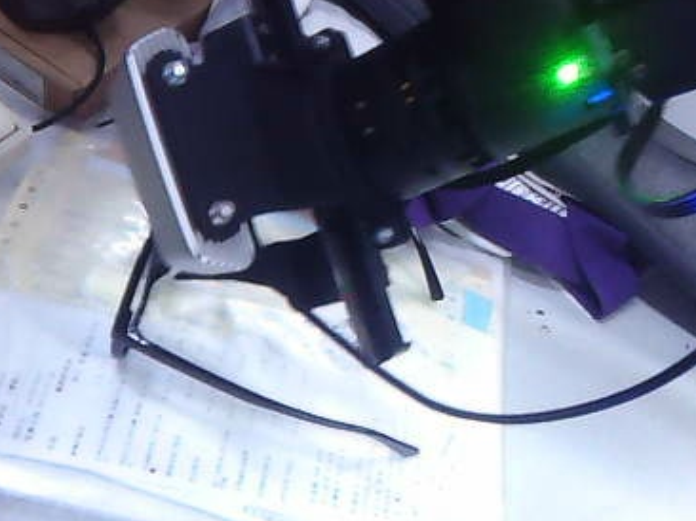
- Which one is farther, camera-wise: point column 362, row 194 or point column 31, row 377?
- It's point column 31, row 377.
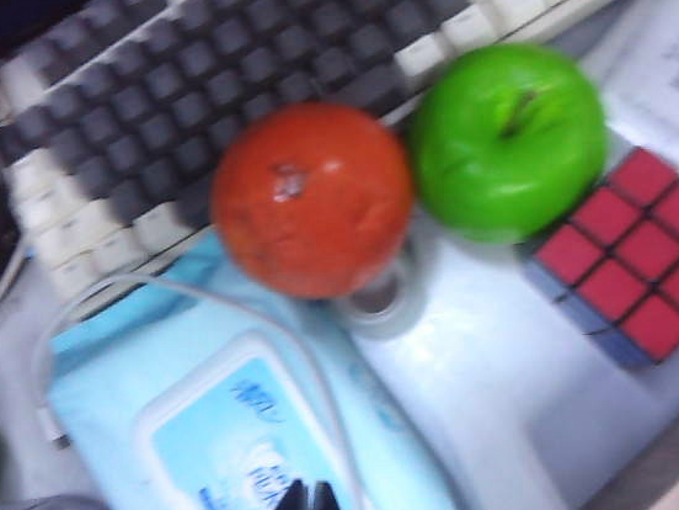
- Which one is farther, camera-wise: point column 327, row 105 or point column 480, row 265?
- It's point column 480, row 265.
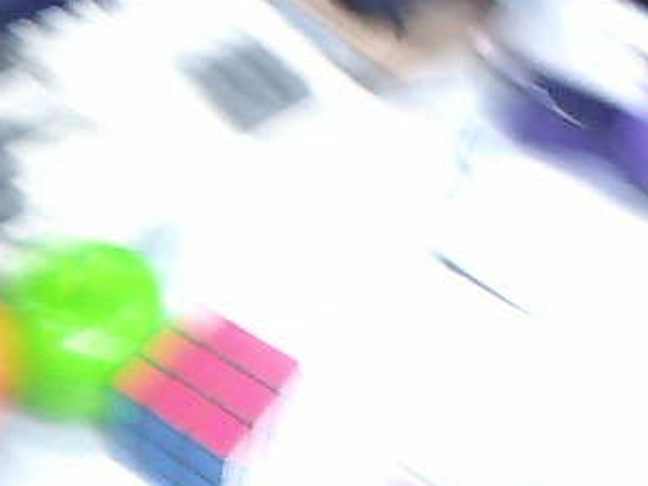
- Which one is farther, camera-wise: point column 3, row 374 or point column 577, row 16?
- It's point column 577, row 16.
